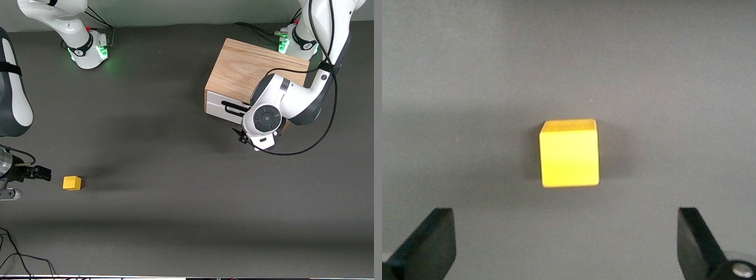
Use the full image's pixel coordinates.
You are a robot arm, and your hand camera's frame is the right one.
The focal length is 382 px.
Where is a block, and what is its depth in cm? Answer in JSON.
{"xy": [569, 154], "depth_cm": 32.9}
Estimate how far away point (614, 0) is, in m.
0.364
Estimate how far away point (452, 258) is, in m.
0.150
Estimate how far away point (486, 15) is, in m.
0.364
